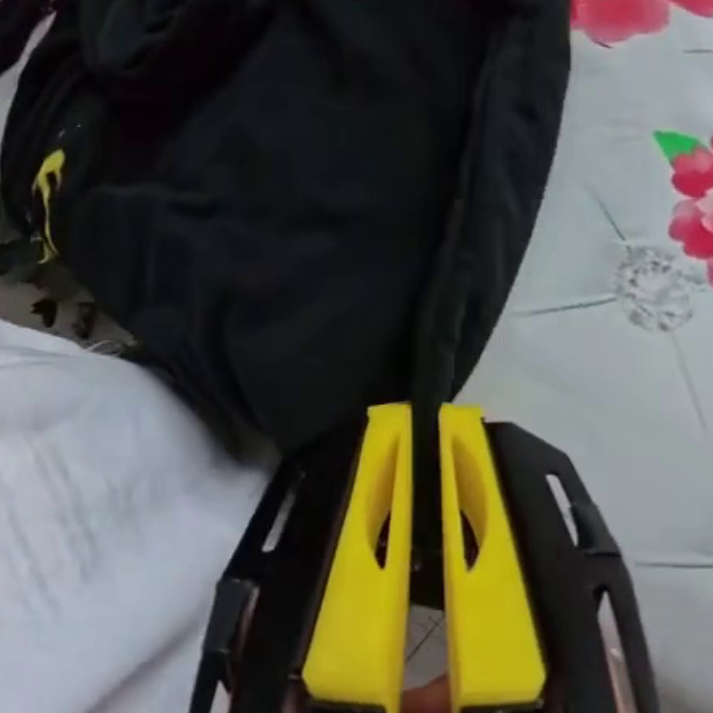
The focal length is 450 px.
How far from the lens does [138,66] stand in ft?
0.75

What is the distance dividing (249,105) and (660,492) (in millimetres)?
277

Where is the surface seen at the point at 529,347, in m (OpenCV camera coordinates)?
(0.068, -0.005, 0.170)

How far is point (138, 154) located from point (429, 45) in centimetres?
19.4

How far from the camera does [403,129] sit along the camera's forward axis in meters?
0.20

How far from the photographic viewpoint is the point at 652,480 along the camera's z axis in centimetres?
14.5

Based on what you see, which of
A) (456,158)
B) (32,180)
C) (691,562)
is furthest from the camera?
(32,180)

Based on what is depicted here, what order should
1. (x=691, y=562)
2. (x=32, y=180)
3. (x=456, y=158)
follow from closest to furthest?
(x=691, y=562), (x=456, y=158), (x=32, y=180)

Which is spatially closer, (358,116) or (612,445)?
(612,445)

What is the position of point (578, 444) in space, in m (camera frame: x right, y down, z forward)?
(0.086, 0.033, 0.159)

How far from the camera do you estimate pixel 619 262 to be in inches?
6.18

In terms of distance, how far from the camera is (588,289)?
162 mm

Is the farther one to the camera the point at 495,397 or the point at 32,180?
the point at 32,180

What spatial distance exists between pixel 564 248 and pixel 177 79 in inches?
9.58

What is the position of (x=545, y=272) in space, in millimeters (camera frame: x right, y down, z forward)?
(74, -35, 169)

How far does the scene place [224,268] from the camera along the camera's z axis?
0.720 ft

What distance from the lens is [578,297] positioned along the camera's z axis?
0.16 meters

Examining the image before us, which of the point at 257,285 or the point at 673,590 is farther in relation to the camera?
the point at 257,285

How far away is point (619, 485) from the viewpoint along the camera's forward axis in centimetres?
15.0

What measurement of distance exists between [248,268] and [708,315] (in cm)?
20.2

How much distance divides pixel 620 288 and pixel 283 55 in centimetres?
21.9

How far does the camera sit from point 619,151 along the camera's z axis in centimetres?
15.9

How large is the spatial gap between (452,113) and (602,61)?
0.244ft
